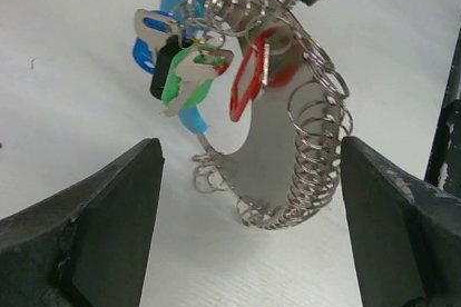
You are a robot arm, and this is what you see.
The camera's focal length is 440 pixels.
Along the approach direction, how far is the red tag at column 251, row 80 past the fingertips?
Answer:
Roughly 1.2 inches.
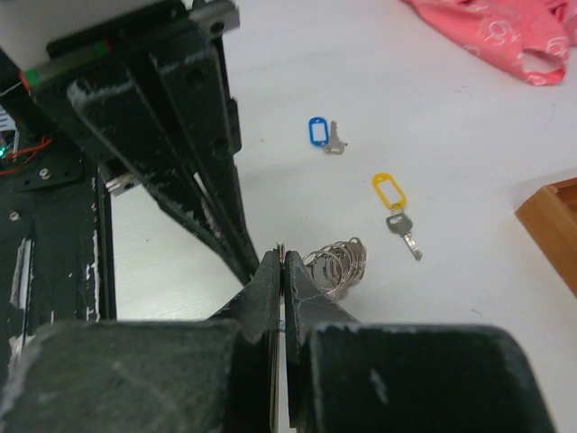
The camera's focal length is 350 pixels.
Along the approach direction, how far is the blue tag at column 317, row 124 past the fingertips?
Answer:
Roughly 10.7 inches.
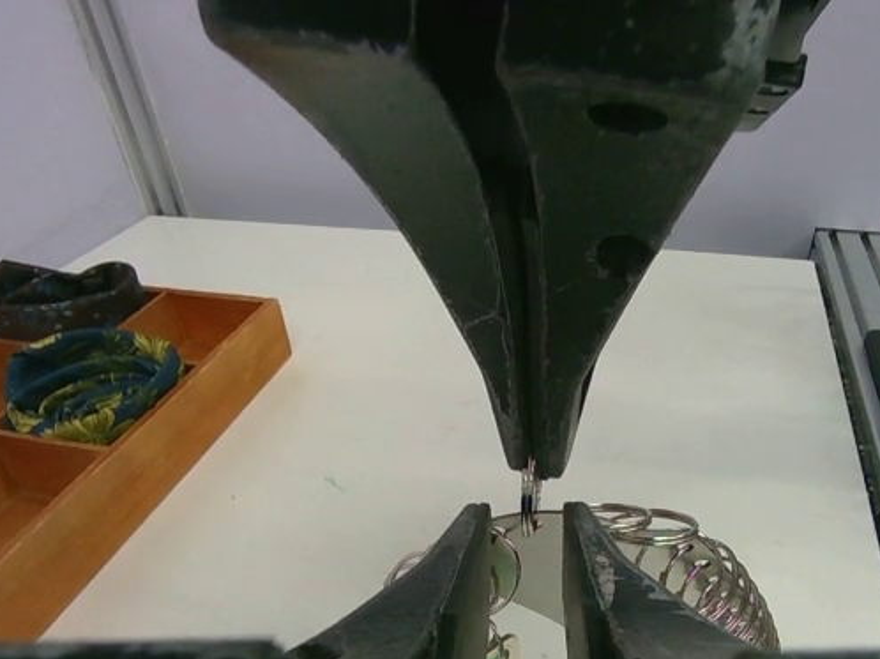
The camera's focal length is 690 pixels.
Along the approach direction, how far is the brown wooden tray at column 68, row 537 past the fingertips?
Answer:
Roughly 3.6 inches.
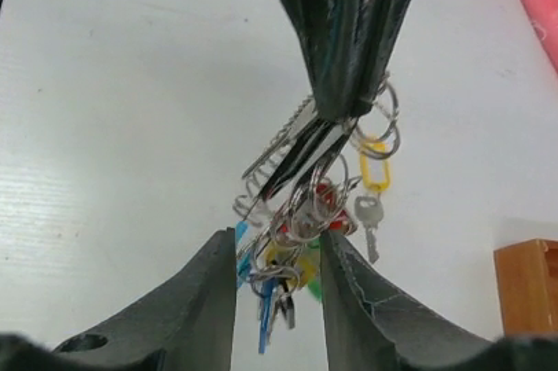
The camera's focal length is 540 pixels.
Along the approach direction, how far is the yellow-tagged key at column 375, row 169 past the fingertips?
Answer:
Roughly 7.8 inches.
